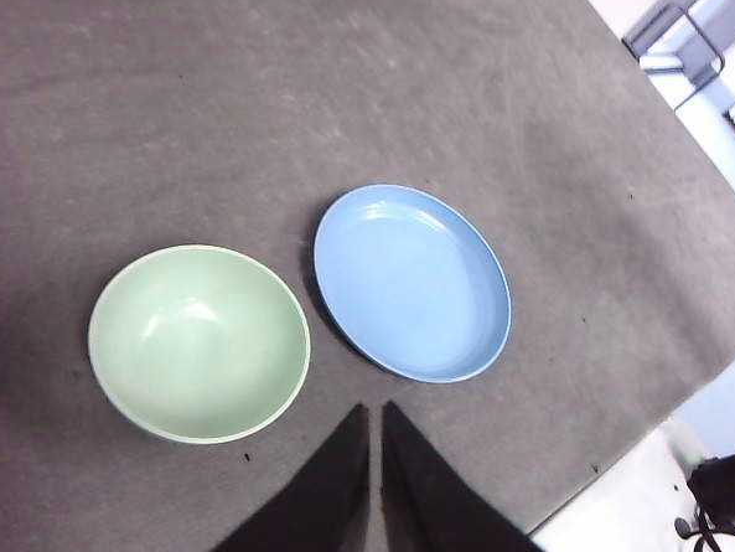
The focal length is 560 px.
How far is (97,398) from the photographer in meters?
0.373

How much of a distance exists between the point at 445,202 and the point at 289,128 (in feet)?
0.594

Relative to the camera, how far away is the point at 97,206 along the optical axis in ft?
1.430

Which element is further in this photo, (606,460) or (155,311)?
(606,460)

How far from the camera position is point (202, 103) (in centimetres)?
53.0

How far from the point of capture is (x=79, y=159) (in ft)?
1.472

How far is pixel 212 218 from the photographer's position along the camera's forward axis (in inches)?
18.65

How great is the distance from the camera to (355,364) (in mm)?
463

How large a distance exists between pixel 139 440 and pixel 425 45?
59.6 centimetres

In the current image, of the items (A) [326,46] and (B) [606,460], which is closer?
(B) [606,460]

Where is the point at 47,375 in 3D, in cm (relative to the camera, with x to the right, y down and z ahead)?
(-20.6, 6.4, 36.6)

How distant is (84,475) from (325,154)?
35.3 cm

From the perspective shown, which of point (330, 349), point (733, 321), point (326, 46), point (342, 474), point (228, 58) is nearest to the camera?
point (342, 474)

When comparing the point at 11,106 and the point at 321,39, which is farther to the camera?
the point at 321,39

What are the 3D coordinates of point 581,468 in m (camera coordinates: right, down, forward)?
(0.194, 0.174, 0.506)

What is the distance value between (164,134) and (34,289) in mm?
176

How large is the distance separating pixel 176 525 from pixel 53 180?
0.268 m

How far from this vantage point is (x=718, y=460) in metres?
0.542

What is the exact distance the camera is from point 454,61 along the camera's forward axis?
0.750m

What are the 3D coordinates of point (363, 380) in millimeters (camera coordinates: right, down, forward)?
(-3, 85, 459)

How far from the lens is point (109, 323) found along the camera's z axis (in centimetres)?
35.6

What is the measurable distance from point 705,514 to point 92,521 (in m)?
0.529

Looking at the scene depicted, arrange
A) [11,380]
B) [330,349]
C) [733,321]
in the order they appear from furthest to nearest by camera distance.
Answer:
[733,321]
[330,349]
[11,380]
